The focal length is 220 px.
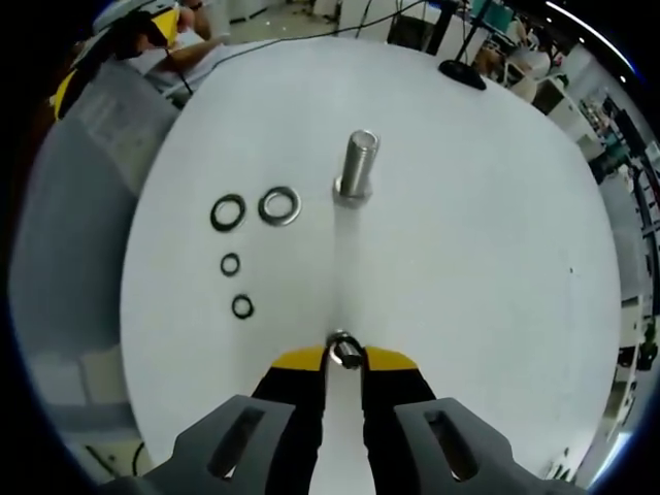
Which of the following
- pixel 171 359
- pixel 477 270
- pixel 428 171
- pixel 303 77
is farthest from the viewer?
pixel 303 77

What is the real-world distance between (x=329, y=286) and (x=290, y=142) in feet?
0.460

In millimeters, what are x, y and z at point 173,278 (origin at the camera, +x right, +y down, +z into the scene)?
(-139, 23, 148)

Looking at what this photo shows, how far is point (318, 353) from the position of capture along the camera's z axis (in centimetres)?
9.4

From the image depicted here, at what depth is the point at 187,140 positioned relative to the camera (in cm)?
18.5

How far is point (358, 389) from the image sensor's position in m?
0.140

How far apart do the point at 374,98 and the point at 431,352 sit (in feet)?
0.921

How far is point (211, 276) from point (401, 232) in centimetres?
15.8

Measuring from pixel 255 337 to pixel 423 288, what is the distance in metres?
0.135

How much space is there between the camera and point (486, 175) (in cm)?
20.4

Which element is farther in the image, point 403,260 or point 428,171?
point 428,171

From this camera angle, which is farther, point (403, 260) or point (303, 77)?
point (303, 77)

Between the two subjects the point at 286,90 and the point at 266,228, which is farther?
the point at 286,90

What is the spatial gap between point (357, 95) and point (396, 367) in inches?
10.96

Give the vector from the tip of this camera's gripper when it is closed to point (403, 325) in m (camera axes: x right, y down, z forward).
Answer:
(0.047, -0.006, 0.029)

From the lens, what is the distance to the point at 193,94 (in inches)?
8.29

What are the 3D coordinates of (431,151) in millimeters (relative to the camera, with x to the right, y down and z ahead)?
(102, -109, 203)

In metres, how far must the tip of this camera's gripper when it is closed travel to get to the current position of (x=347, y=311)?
0.035

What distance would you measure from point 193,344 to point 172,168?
0.180 m

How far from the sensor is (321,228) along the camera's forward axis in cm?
16.9

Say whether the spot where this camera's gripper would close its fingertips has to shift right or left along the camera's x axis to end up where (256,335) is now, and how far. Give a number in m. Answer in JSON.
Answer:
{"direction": "left", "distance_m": 0.063}

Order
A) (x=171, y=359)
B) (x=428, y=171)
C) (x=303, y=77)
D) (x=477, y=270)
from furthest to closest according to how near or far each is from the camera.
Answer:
(x=303, y=77) → (x=428, y=171) → (x=477, y=270) → (x=171, y=359)

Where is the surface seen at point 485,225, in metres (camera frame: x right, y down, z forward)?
(0.151, -0.027, 0.185)

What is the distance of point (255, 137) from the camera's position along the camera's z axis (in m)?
0.189

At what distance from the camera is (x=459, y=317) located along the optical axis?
16.0 centimetres

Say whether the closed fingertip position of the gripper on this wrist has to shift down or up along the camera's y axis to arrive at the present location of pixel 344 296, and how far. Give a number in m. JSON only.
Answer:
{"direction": "up", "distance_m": 0.029}

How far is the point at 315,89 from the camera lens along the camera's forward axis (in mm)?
217
